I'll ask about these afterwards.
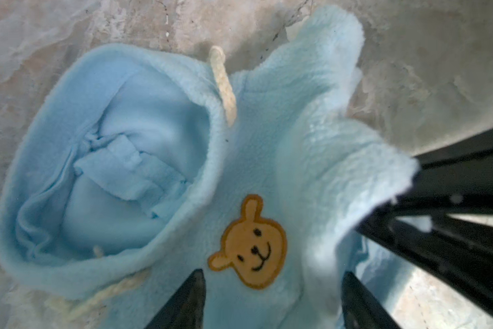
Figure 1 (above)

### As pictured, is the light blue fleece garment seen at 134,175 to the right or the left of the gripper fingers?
left

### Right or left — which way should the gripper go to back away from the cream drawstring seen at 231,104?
right

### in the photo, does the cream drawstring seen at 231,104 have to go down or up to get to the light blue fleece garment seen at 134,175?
down

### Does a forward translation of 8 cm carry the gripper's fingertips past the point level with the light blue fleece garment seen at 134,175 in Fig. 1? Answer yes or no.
yes

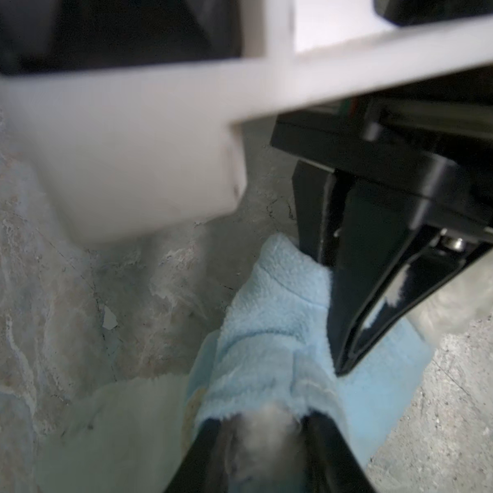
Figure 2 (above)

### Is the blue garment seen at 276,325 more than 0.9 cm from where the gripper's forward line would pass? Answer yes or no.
yes

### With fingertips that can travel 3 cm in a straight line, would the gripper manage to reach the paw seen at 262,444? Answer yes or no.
yes

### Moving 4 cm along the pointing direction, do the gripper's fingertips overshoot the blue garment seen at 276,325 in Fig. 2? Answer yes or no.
yes

